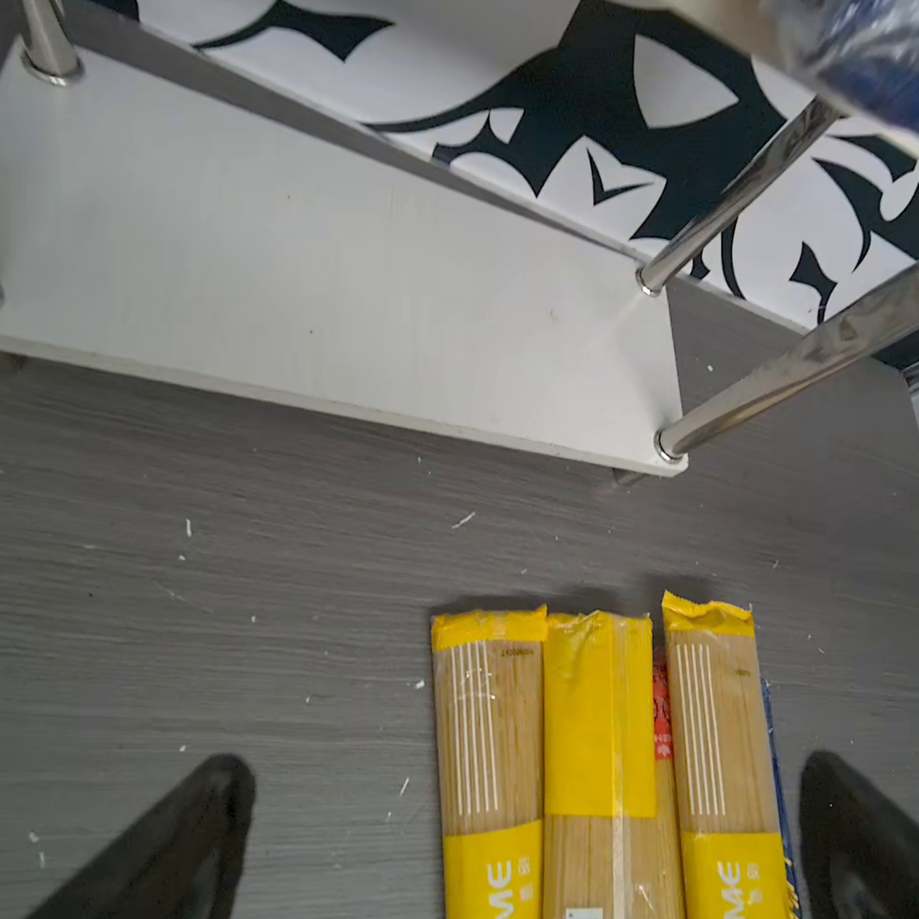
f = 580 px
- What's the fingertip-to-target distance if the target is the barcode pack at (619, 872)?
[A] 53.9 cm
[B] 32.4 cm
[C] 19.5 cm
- [B] 32.4 cm
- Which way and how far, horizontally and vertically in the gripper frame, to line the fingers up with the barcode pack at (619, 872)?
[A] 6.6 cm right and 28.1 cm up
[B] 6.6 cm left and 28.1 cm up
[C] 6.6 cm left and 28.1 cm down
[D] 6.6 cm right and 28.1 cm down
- [D] 6.6 cm right and 28.1 cm down
